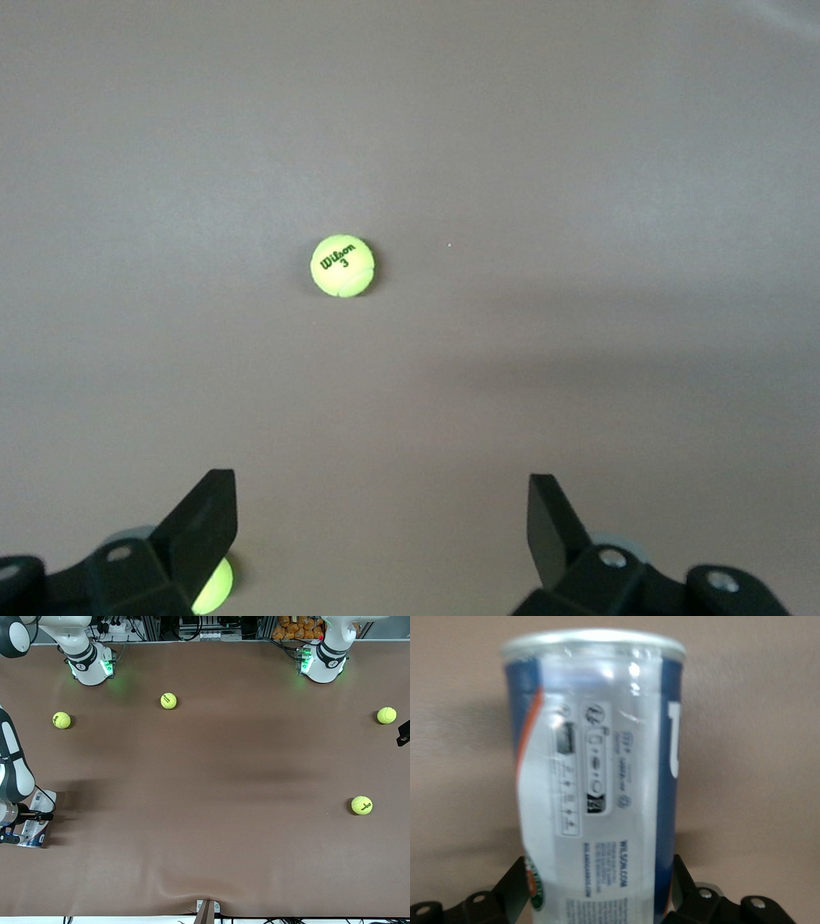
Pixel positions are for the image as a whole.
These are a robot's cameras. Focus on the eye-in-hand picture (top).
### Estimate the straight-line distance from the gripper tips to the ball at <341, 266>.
377 mm

